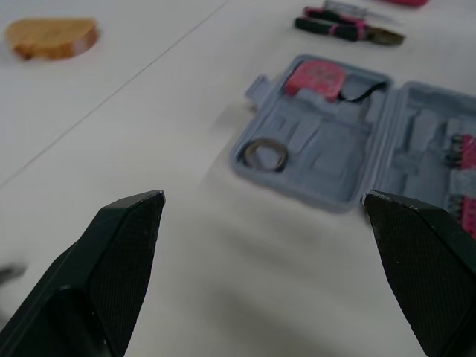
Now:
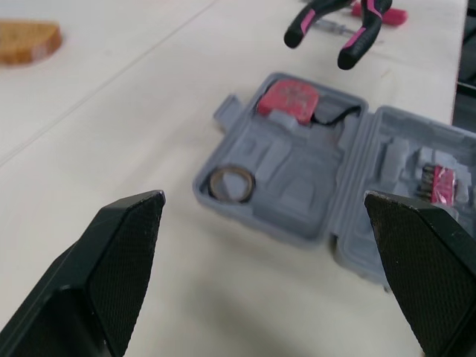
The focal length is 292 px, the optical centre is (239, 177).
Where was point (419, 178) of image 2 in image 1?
[447, 147]
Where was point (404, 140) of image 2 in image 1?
[432, 112]
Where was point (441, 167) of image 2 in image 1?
[470, 137]
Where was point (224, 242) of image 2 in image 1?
[260, 207]
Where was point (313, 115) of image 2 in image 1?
[340, 92]
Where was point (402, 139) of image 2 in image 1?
[430, 112]
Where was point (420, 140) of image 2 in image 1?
[448, 112]
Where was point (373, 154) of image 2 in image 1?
[401, 126]
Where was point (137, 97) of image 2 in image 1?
[171, 82]
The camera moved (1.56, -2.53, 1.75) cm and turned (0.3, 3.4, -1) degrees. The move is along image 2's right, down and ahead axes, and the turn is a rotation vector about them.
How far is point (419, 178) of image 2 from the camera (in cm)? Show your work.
In image 1: (447, 147)
Lens distortion: small
With the camera's turn undone = (447, 147) rotated by (-0.3, -3.4, 1) degrees = (422, 153)
Parallax in y = 153 - 178 = -25 px
Pixels from centre = 153 - 177 = -24 px
Depth = (focal length · move down - pixels from centre · move ahead) / parallax = (292 · (-2.53) - (-24) · 1.75) / (-25) = (-738.76 - (-42)) / (-25) = -696.76 / (-25) = 27.9 cm
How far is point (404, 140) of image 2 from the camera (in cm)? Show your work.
In image 1: (432, 112)
Lens distortion: small
With the camera's turn undone = (432, 112) rotated by (-0.3, -3.4, 1) degrees = (409, 119)
Parallax in y = 119 - 140 = -21 px
Pixels from centre = 119 - 177 = -58 px
Depth = (focal length · move down - pixels from centre · move ahead) / parallax = (292 · (-2.53) - (-58) · 1.75) / (-21) = (-738.76 - (-101.5)) / (-21) = -637.26 / (-21) = 30.3 cm
